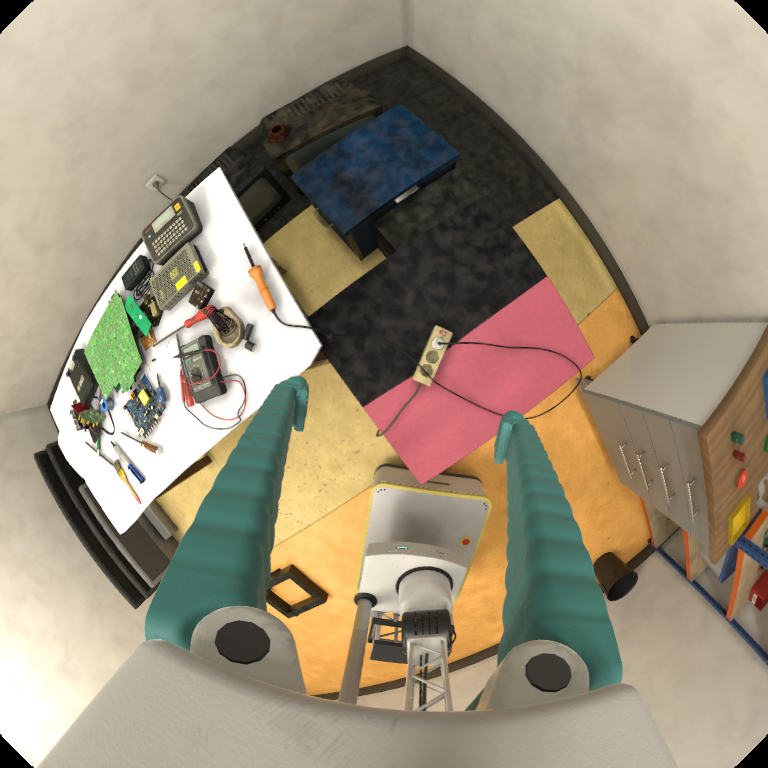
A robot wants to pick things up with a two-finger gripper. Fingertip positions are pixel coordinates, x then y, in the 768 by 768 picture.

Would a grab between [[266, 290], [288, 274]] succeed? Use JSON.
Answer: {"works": false, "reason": "finger_hits_object"}

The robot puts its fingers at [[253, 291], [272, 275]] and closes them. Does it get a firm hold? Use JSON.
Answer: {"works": true}

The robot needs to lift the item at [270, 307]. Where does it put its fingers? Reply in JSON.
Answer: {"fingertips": [[260, 305], [277, 287]]}

